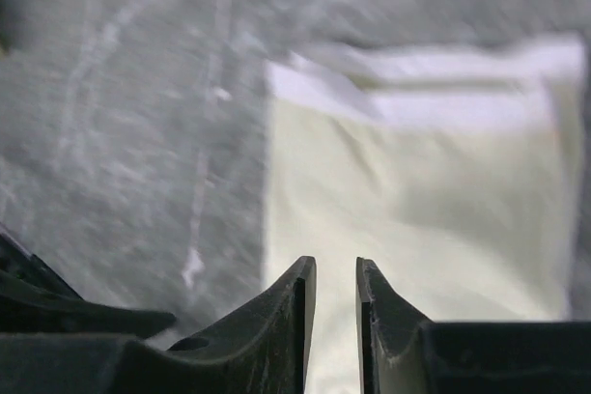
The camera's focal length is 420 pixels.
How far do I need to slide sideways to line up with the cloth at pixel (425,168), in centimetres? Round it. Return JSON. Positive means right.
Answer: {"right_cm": 4}
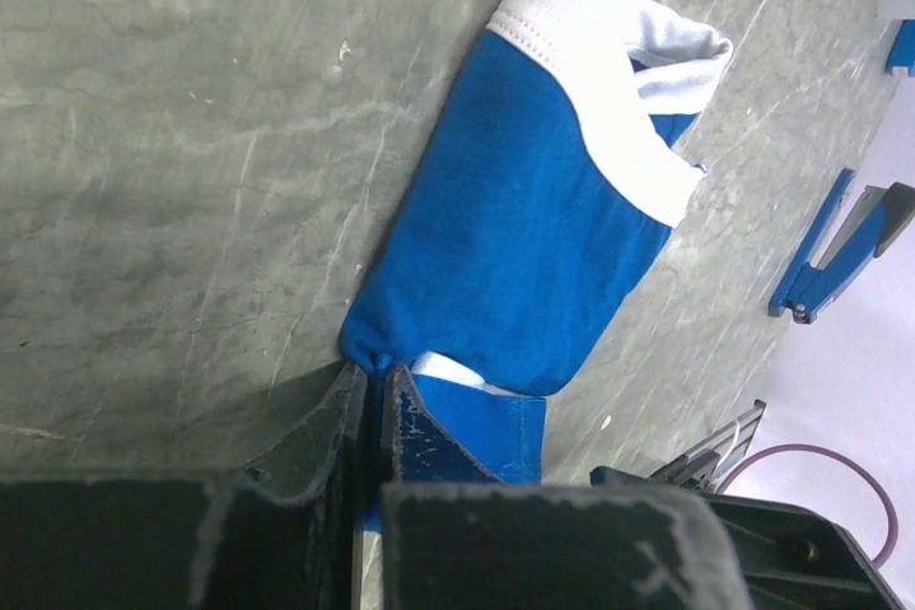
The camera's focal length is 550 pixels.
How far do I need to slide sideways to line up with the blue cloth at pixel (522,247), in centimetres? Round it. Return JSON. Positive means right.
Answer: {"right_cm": 4}
